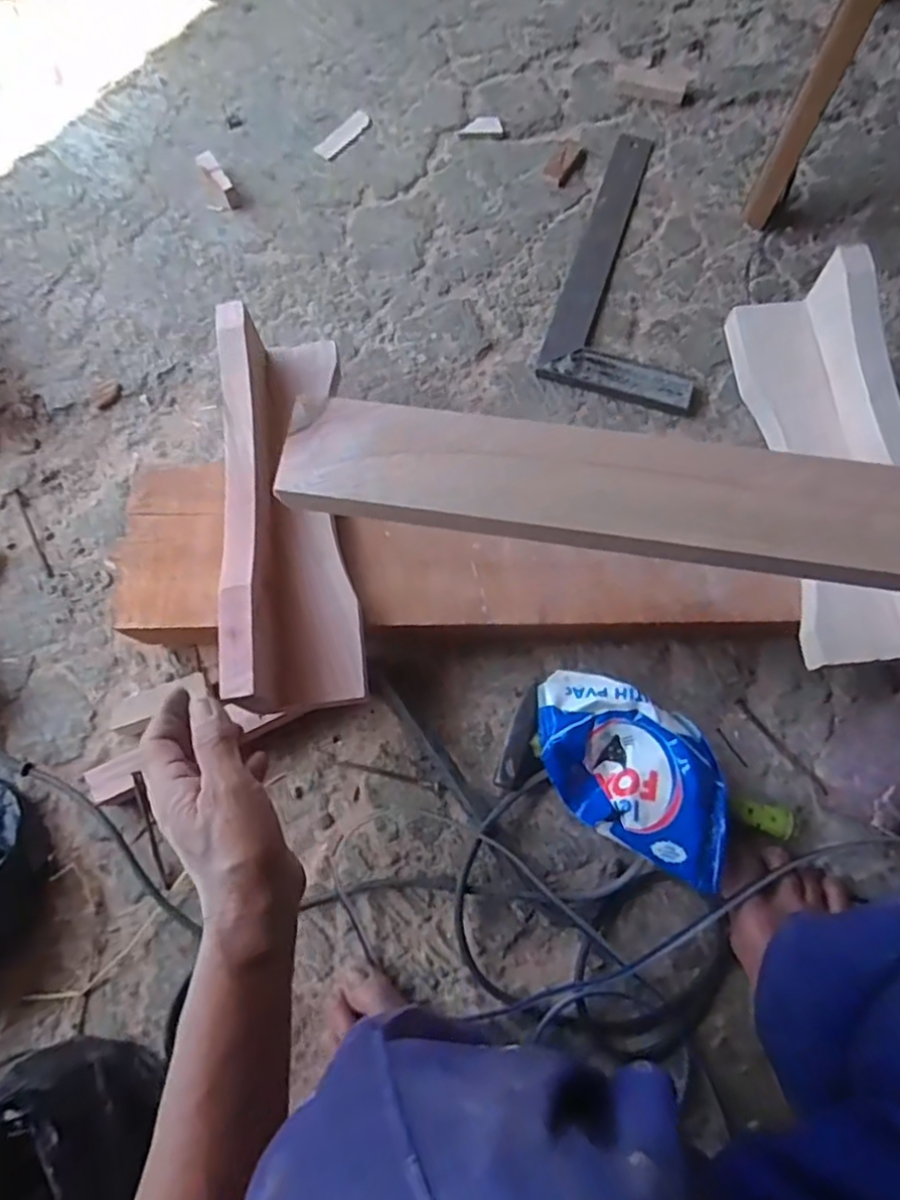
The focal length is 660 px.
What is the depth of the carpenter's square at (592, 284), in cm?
70.8
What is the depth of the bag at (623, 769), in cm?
53.7
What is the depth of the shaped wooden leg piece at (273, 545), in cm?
51.7
